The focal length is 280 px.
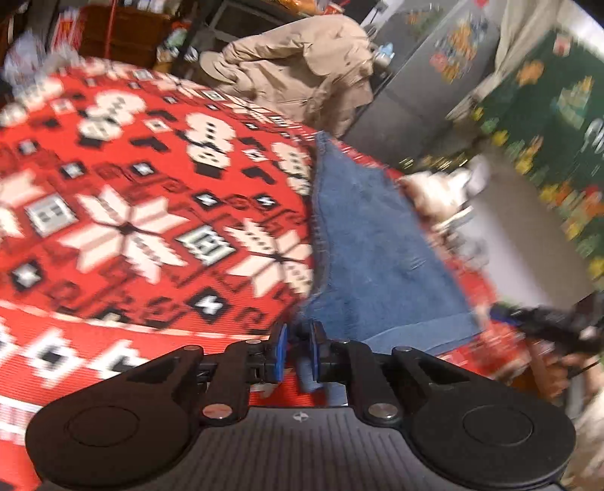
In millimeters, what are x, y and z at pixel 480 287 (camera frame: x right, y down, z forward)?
(415, 55, 556)

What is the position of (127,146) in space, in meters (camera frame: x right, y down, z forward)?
(-0.176, -0.119, 0.228)

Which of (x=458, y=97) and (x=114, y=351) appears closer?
(x=114, y=351)

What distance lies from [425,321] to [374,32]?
1917 millimetres

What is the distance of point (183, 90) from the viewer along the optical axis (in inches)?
14.26

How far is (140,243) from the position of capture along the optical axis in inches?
7.20

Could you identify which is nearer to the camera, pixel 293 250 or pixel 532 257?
pixel 293 250

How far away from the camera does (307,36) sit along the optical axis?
67.0 centimetres

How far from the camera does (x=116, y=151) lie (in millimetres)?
216

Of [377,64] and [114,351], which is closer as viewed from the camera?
[114,351]

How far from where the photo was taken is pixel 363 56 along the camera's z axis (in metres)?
0.658

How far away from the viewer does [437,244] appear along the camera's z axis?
0.530 m

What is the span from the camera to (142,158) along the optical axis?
0.760 ft

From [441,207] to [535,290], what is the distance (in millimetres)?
901

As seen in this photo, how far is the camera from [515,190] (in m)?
1.046

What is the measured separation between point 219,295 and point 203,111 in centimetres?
29.9

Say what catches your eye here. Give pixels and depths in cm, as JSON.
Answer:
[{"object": "beige coat", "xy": [302, 79], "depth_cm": 74.3}, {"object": "jeans", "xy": [372, 246], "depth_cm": 33.7}]

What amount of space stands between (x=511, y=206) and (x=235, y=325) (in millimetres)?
1428
